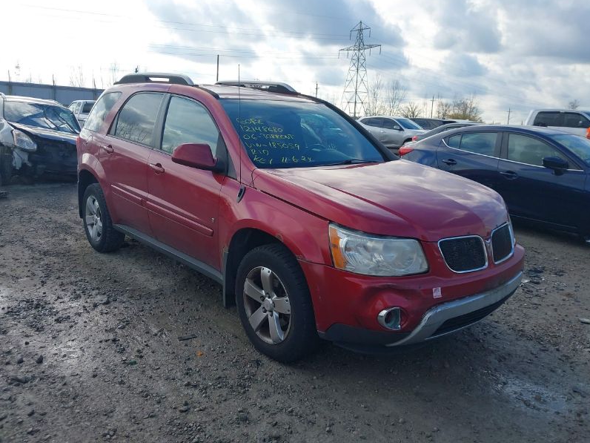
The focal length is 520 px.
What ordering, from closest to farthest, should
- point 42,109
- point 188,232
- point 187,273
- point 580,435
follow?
point 580,435 < point 188,232 < point 187,273 < point 42,109

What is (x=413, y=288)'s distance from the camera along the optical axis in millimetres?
2905

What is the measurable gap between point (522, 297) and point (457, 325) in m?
2.08

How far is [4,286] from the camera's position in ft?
15.7

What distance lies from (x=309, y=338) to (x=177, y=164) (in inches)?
74.9

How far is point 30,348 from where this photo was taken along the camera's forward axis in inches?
143

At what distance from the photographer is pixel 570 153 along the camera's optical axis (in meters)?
6.97

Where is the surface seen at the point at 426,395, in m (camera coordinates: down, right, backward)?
(1.09, 0.83, -3.23)

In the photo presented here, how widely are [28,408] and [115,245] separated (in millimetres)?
2914

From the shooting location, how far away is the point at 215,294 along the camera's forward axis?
187 inches

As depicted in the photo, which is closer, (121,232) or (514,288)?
(514,288)

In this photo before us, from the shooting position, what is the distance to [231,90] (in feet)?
15.3

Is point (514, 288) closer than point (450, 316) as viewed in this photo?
No

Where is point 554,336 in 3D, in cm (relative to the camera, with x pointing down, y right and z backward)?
(92, 207, -409)

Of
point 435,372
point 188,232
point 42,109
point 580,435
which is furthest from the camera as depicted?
point 42,109

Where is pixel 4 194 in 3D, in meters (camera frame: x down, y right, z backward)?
(-0.47, -4.98, -8.90)

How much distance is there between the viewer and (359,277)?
293 cm

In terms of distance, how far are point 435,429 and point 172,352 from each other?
72.7 inches

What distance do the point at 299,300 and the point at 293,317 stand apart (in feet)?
0.45

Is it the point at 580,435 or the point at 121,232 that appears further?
the point at 121,232

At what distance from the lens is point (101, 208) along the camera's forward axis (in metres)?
5.50

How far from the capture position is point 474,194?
3695 mm

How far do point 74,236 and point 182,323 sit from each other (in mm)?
3156
